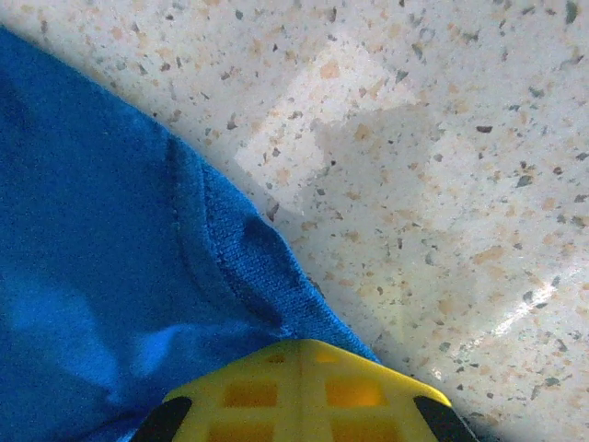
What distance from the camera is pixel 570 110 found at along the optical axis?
0.080 meters

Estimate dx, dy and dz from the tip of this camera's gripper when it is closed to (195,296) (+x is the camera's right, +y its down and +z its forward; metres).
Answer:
(-0.029, -0.015, 0.006)

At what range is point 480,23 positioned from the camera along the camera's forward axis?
80 mm

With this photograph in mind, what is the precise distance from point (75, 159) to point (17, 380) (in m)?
0.078

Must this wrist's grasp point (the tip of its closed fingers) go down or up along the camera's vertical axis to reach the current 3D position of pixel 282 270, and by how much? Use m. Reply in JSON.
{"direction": "up", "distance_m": 0.023}

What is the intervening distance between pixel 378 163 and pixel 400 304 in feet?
0.124

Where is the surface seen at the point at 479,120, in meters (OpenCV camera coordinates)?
(0.043, -0.025, 0.084)

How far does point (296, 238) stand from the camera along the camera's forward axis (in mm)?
98

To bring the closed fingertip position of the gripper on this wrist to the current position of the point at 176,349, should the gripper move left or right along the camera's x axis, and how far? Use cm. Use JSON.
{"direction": "left", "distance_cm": 3.6}

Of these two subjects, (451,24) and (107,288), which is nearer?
(451,24)

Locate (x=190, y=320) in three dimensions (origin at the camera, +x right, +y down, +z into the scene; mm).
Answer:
(-30, 27, 101)

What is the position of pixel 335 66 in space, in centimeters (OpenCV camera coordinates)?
(1.0, -3.9, 8.8)

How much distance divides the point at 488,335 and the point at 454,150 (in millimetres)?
49

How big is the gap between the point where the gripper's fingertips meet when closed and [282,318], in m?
0.011

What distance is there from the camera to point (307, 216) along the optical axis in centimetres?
9.6

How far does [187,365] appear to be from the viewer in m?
0.104

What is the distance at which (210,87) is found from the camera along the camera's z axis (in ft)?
0.311

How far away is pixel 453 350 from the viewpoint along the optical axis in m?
0.096

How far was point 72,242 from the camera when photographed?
0.105 m

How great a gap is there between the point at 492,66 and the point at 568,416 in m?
0.091

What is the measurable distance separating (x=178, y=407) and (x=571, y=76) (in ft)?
0.345

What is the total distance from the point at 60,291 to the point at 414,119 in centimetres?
11.2

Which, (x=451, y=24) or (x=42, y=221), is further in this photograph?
(x=42, y=221)

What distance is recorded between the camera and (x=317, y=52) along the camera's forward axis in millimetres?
88
